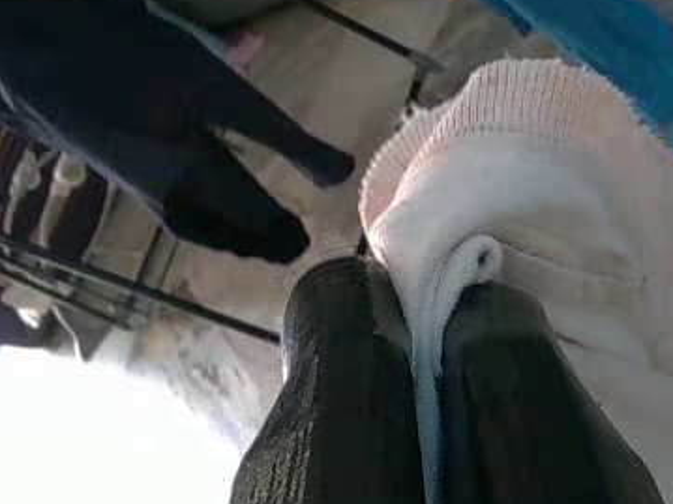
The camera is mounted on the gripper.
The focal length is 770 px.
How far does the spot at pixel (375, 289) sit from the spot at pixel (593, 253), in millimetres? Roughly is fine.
40 mm
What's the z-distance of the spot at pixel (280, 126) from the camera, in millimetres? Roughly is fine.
705 mm
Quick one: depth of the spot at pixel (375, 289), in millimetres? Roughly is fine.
81 mm
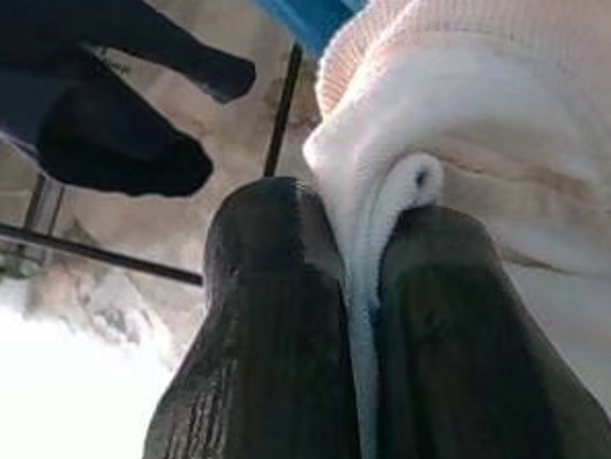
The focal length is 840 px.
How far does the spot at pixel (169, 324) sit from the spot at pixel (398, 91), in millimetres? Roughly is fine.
1243 mm
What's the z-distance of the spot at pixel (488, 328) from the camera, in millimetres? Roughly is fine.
68 mm
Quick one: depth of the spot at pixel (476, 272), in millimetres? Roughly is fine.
73 mm
